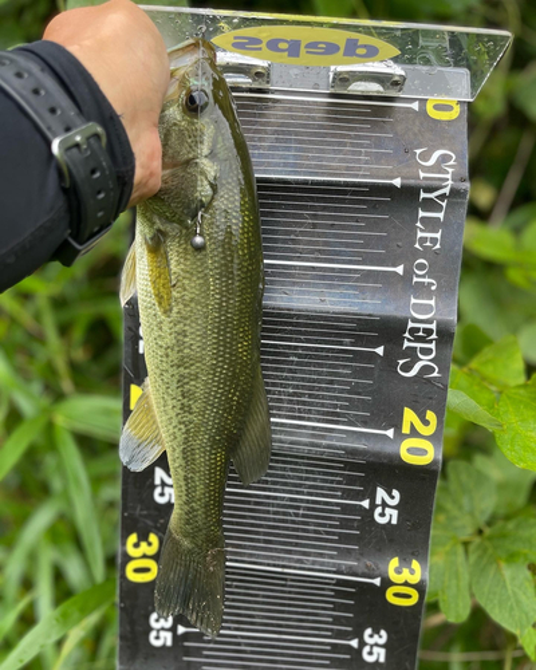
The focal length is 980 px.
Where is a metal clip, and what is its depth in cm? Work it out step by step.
Position in the image: (367, 78)
Endpoints: (330, 79), (405, 78)
Span in the image = sqrt((405 - 330)^2 + (79 - 78)^2) = 75 px
Actual span: about 4.4 cm
Distance = focal length * actual span / span in the image = 980 * 4.4 / 75 = 57.5 cm
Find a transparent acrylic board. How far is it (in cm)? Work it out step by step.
Position in the image: (412, 42)
Endpoints: (144, 7), (495, 63)
Span in the image = sqrt((495 - 144)^2 + (63 - 7)^2) = 355 px
Actual span: about 20.7 cm
Distance = focal length * actual span / span in the image = 980 * 20.7 / 355 = 57.1 cm
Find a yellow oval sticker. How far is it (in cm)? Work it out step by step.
Position in the image: (306, 46)
Endpoints: (212, 39), (398, 51)
Span in the image = sqrt((398 - 212)^2 + (51 - 39)^2) = 186 px
Actual span: about 10.7 cm
Distance = focal length * actual span / span in the image = 980 * 10.7 / 186 = 56.4 cm
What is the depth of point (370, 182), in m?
0.582
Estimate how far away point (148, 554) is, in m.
0.636
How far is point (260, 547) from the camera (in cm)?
62.8
